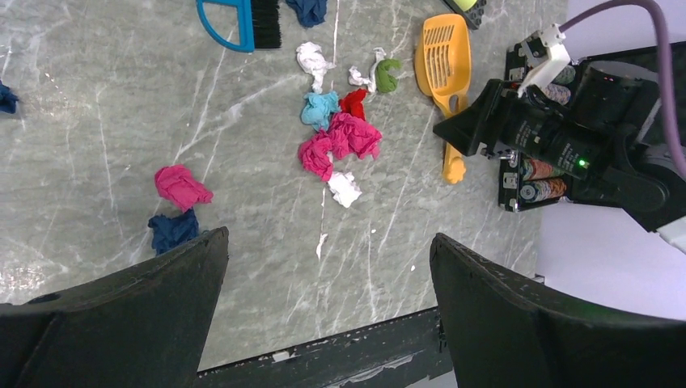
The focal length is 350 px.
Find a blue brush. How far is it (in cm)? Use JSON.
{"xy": [258, 18], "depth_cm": 34.2}
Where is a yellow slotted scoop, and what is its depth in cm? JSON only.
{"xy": [442, 54], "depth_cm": 50.7}
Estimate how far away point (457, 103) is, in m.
0.51
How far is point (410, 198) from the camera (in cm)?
50.9
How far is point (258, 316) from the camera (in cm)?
38.3
